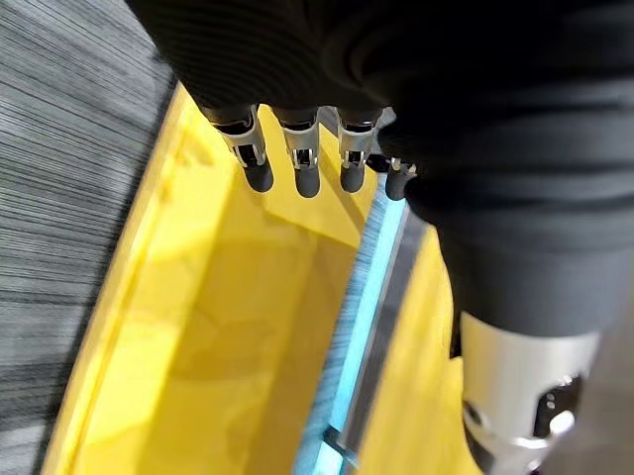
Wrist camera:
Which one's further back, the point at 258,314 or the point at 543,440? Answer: The point at 258,314.
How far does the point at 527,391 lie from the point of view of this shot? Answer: 0.061 m.
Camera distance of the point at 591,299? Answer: 0.052 m.
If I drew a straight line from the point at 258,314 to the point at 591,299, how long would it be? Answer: 0.399 m.
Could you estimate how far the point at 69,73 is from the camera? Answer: 0.317 m.
